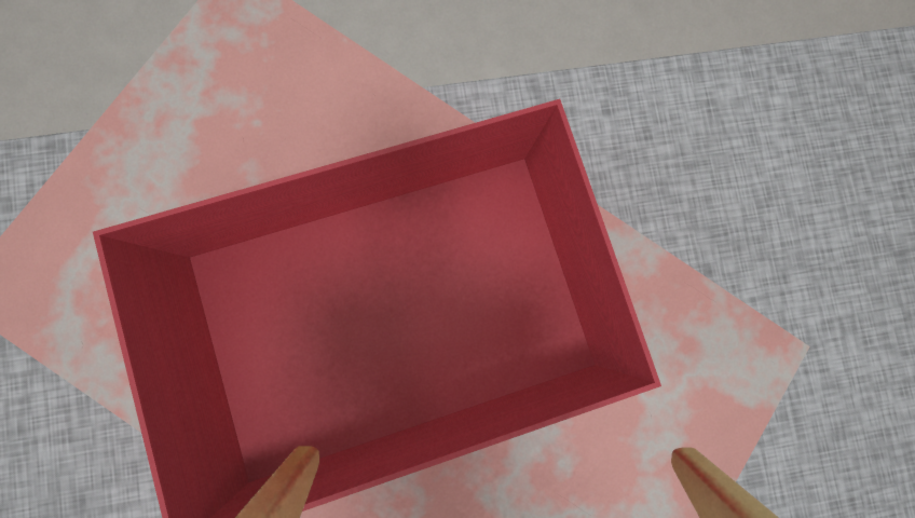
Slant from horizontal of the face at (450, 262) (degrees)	0
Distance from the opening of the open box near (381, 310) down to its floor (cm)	8.6
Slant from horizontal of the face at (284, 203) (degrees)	90
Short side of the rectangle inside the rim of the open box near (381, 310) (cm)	14.6
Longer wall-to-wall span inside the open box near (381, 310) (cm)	23.0
